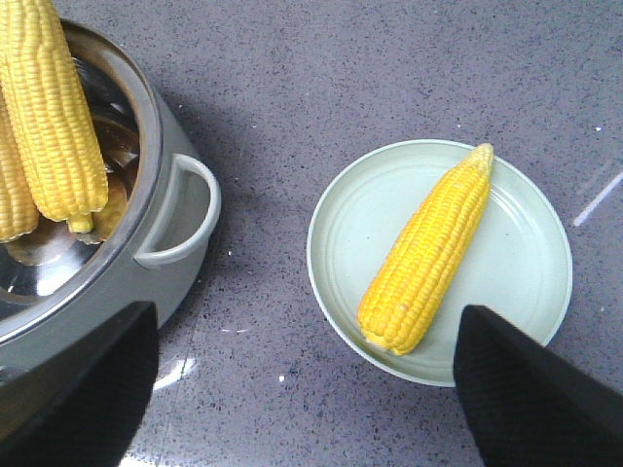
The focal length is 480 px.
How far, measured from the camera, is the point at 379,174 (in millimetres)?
416

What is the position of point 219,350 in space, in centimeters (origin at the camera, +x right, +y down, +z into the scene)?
(-7.3, 10.4, 38.1)

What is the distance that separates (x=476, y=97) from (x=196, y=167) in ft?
0.96

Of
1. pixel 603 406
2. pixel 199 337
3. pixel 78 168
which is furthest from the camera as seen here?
pixel 199 337

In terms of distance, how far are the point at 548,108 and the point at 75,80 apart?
0.40 meters

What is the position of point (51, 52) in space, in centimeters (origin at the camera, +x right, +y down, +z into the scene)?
(-16.7, -10.7, 31.1)

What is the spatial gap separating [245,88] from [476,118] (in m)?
0.22

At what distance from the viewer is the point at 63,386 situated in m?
0.08

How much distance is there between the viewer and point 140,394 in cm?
10.9

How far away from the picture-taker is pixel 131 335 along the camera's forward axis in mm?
102

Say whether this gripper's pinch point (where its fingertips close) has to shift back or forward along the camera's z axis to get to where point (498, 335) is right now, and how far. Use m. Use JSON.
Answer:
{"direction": "back", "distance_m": 0.019}

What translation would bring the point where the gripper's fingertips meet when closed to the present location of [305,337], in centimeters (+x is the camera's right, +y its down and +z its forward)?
(-0.6, 6.3, 26.1)

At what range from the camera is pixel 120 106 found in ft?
1.17

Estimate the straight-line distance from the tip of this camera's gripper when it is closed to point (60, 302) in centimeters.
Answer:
19.7

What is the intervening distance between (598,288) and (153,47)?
0.47 m

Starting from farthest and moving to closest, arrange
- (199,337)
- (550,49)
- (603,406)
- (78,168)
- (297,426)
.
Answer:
1. (550,49)
2. (199,337)
3. (297,426)
4. (78,168)
5. (603,406)

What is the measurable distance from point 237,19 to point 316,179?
21.2cm

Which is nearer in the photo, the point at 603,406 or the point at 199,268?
the point at 603,406

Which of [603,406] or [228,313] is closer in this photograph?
[603,406]

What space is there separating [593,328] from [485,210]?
11.9 cm

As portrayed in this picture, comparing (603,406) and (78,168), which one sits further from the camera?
(78,168)

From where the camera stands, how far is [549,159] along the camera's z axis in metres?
0.43

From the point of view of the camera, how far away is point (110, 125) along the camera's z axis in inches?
15.76

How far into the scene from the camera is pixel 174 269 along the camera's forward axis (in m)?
0.33

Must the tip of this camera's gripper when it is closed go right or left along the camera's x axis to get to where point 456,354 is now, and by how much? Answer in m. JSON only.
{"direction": "right", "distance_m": 0.036}

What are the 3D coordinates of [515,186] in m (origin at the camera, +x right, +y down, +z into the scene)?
(0.165, -0.027, 0.397)

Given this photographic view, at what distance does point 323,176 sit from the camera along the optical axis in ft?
1.44
